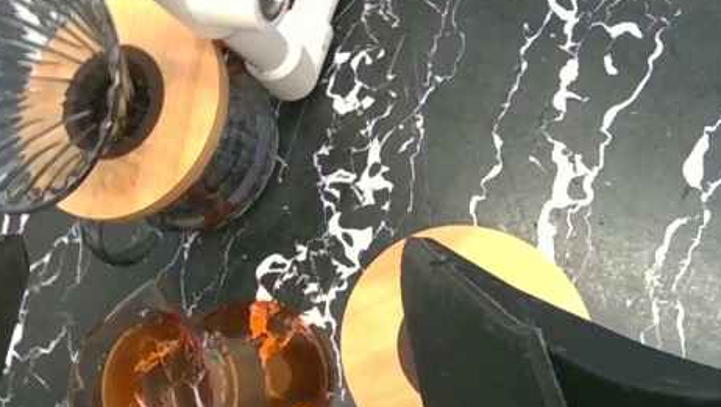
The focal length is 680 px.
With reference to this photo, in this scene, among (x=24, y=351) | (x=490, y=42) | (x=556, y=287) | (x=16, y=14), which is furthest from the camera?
(x=24, y=351)

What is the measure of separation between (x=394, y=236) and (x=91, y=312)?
0.206m

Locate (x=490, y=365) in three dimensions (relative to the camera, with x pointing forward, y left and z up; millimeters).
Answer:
(102, -18, -23)

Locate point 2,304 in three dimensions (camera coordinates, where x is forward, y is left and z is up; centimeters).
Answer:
(12.7, 7.2, -2.1)

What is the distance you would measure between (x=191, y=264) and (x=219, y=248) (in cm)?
2.1

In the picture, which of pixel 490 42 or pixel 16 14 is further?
pixel 490 42

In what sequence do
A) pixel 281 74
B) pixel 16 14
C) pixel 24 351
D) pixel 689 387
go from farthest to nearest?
pixel 24 351
pixel 281 74
pixel 16 14
pixel 689 387

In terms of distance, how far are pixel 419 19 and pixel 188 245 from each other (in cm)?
19.8

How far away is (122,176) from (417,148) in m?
0.168

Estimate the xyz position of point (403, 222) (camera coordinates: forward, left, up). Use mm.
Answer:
(390, -22, -10)

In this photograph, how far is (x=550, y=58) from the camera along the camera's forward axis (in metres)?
0.386

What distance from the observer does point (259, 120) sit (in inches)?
15.50

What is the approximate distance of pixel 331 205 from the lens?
40.2 centimetres

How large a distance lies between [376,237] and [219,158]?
0.100 meters

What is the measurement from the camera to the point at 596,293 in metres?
0.361

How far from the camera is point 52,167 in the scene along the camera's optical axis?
301 mm

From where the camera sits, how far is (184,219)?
38.9 centimetres

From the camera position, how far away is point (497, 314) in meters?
0.102

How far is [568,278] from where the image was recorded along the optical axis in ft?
1.121

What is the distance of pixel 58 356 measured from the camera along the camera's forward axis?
16.93 inches

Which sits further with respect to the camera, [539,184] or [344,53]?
[344,53]

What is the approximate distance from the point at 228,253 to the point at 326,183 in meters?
0.075

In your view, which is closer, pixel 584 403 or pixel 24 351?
pixel 584 403
